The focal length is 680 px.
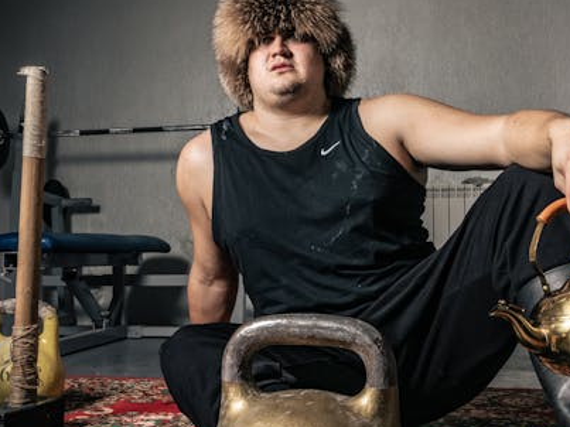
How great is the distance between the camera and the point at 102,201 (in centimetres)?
502

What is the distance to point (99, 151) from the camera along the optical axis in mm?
5053

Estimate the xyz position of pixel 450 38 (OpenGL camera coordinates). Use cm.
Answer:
(110, 116, -451)

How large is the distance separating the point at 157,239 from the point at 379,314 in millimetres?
3134

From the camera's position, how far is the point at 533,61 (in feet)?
14.3

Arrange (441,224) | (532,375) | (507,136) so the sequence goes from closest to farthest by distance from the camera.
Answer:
1. (507,136)
2. (532,375)
3. (441,224)

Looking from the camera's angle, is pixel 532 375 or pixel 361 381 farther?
pixel 532 375

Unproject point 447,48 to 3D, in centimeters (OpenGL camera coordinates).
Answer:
(108, 109, -451)

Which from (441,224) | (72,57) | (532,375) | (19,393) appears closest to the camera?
(19,393)

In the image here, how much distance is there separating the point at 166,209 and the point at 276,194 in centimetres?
350

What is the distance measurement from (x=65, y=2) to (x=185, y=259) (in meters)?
2.14

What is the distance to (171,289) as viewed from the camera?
4796 millimetres

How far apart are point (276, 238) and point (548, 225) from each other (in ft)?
1.97

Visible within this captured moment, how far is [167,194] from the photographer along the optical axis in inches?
193

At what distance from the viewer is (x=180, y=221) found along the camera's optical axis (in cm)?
486

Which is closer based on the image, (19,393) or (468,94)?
(19,393)

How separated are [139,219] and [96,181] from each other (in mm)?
436

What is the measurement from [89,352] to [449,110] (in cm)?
268

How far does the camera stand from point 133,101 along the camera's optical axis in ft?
16.5

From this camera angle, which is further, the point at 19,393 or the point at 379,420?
the point at 19,393

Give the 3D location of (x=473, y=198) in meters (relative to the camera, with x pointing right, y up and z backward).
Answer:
(1.20, 0.09, -4.26)

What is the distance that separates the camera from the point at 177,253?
15.9ft

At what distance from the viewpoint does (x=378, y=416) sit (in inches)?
29.5
